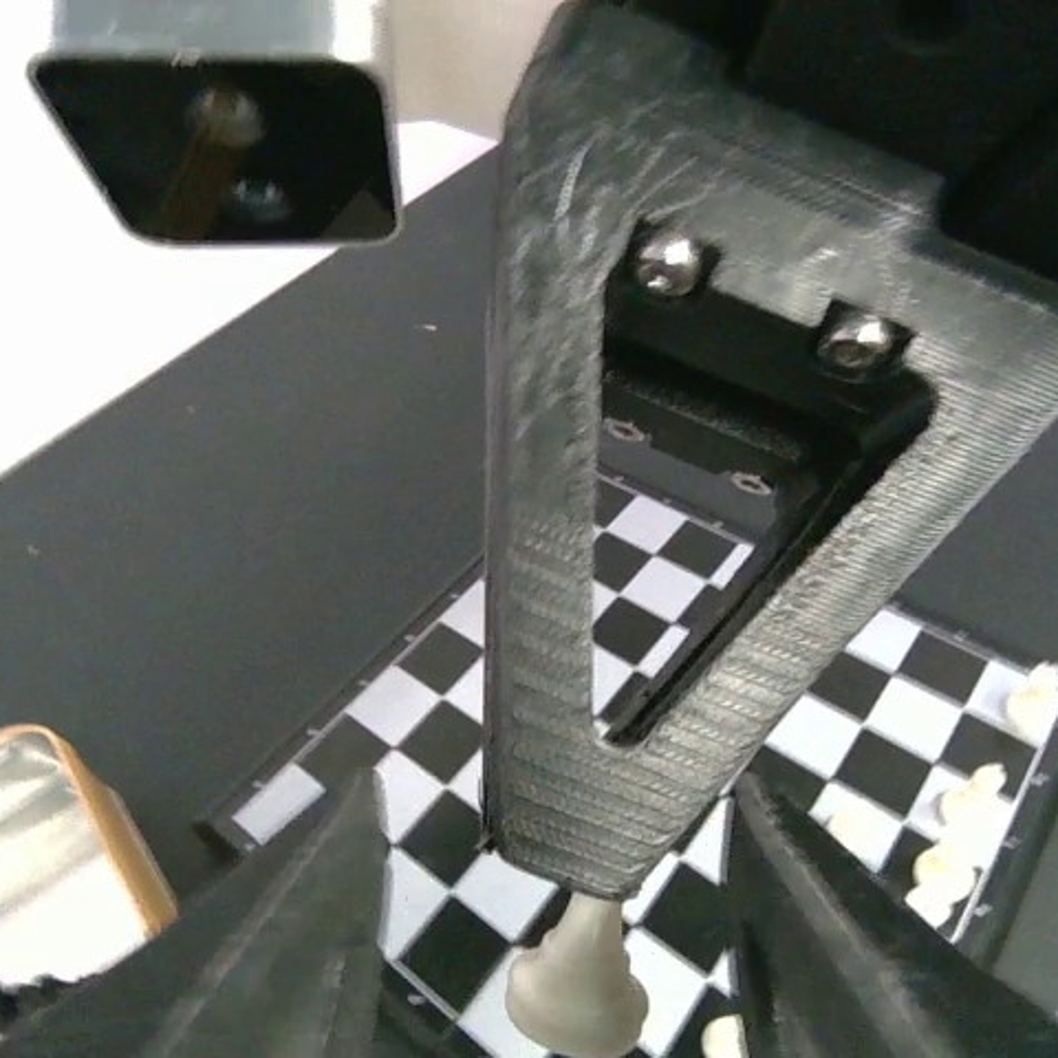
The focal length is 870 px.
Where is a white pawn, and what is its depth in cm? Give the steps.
Position in the image: (576, 997)
Endpoints: (510, 975), (631, 975)
Size in pixels = 631 - 510 = 121 px
True size: about 1.3 cm
Depth = focal length * true size / size in pixels = 870 * 1.3 / 121 = 9.3 cm
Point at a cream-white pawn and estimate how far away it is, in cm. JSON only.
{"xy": [1030, 706], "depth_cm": 36.6}
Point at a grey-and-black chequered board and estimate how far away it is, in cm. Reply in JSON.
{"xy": [898, 721], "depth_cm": 36.7}
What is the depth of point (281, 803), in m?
0.365
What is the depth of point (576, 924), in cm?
9.1
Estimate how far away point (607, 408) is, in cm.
11.7
